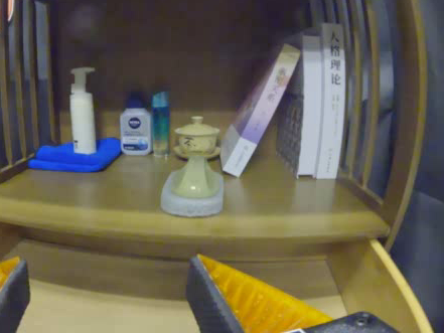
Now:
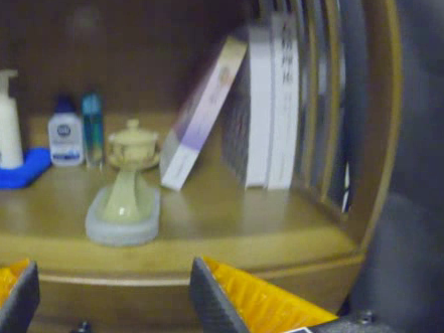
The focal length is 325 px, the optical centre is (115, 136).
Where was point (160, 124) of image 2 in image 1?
[222, 119]
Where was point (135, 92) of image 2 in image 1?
[199, 89]
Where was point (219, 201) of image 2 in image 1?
[274, 187]
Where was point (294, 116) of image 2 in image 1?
[340, 114]
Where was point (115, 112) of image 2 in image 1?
[181, 107]
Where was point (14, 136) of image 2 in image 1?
[90, 126]
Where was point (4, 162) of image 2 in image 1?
[80, 149]
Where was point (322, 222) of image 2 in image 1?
[362, 207]
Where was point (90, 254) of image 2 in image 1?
[163, 224]
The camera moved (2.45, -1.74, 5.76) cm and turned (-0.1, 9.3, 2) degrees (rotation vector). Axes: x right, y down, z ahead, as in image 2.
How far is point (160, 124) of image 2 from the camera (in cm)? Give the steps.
In image 1: (222, 119)
Lens distortion: small
Corrected for the turn = (222, 119) rotated by (0.1, -9.3, -2) degrees = (165, 116)
Shift in y = 116 - 124 = -8 px, too small to triangulate
Estimated depth ≈ 57.3 cm
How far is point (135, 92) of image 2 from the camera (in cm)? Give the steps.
In image 1: (199, 89)
Lens distortion: too large to triangulate
Estimated depth ≈ 56.4 cm
